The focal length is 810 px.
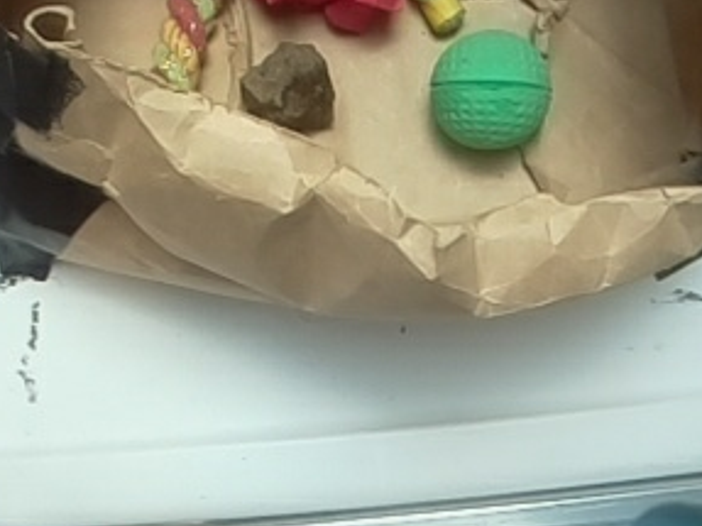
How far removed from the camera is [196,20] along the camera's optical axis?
0.276m

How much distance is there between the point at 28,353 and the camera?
0.271m

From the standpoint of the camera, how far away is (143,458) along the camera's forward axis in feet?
0.879

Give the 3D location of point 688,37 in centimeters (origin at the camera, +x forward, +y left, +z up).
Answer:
(28.8, -11.7, 7.8)

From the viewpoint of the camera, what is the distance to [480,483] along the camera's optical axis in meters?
0.274

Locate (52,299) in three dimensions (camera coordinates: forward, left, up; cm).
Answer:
(27.4, 10.4, -1.2)

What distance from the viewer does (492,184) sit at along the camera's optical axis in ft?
0.949

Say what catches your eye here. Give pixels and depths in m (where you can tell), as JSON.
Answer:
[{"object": "crumpled brown paper bowl", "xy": [272, 223]}, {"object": "rock", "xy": [292, 84], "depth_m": 0.267}, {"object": "green ball", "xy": [490, 91], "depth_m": 0.264}]

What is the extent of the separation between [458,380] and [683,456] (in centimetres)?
8.2

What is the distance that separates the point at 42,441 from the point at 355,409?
0.109m

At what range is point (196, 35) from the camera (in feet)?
0.904

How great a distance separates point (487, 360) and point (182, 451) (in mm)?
109

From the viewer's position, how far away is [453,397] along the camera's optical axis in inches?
10.92

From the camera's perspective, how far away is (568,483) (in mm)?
277

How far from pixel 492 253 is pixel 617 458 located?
12.6 centimetres
